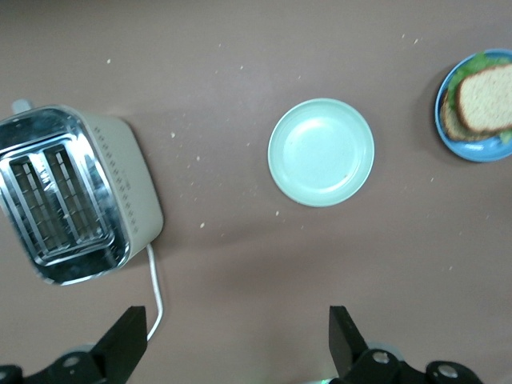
Operator: how far left right up down to get on the toaster @ 81,204
[centimeters]
Robot: left by 24.3cm, up by 2.5cm
Operator: Estimate how much forward motion is left before the fingertips draw level with the toaster @ 81,204. [centimeters]
Robot: approximately 27.8cm
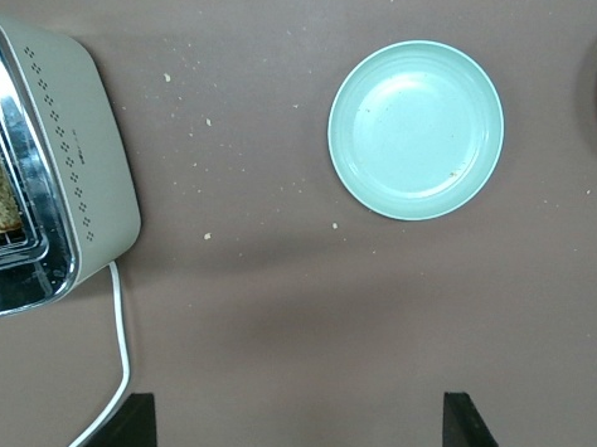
Operator: how far left right up down to get on the toaster @ 34,86
[centimeters]
Robot: left by 22.7cm, up by 14.7cm
Operator: Estimate how much forward motion is left before the fingertips draw level with the toaster @ 34,86. [centimeters]
Robot: approximately 23.5cm
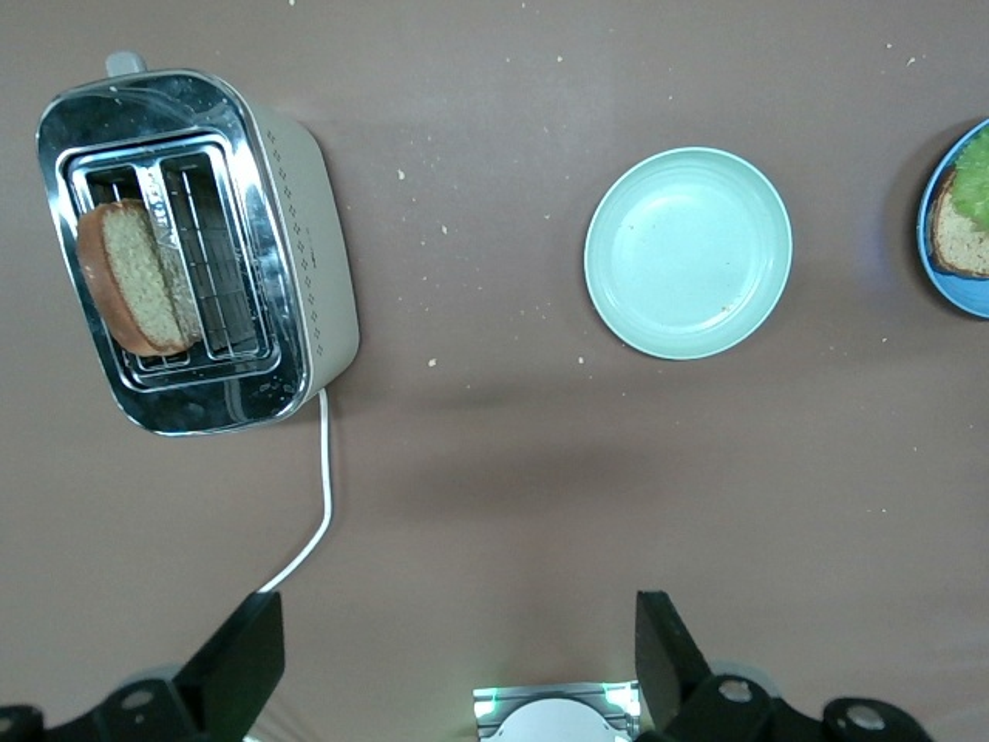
Operator: how far left right up down to get on the slice @ 139,286
[centimeters]
Robot: left by 22.6cm, up by 10.1cm
Operator: Estimate how much forward motion is left before the fingertips draw level with the slice @ 139,286. [centimeters]
Robot: approximately 23.5cm
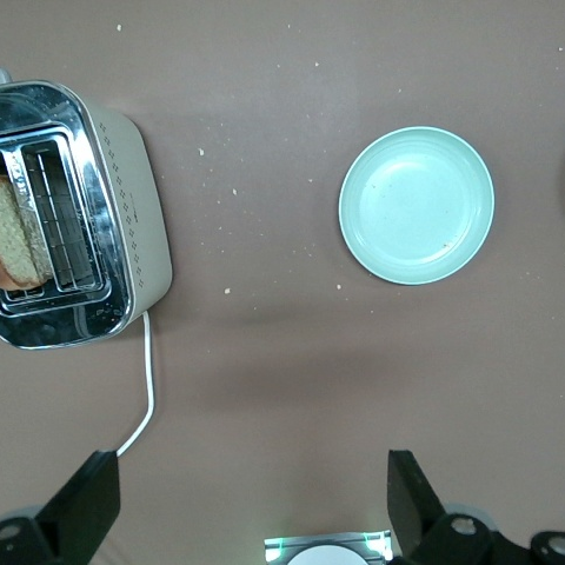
Operator: how far left right up down to get on the toaster @ 72,155
[centimeters]
Robot: left by 18.3cm, up by 15.9cm
Operator: Estimate how much forward motion is left before the fingertips draw level with the toaster @ 72,155. [centimeters]
Robot: approximately 26.3cm
